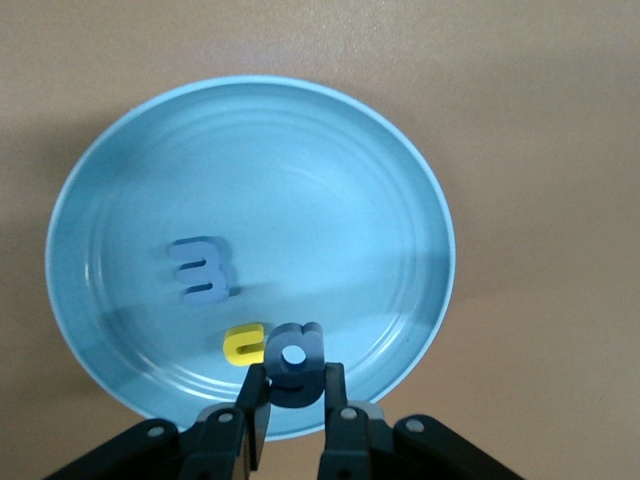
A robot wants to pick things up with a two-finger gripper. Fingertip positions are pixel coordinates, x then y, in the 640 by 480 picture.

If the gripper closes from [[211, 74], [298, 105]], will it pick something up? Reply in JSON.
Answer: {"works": false, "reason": "too_narrow"}

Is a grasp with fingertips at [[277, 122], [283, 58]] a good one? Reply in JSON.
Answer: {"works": true}

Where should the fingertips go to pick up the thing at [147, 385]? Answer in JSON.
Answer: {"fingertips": [[262, 52], [280, 129]]}

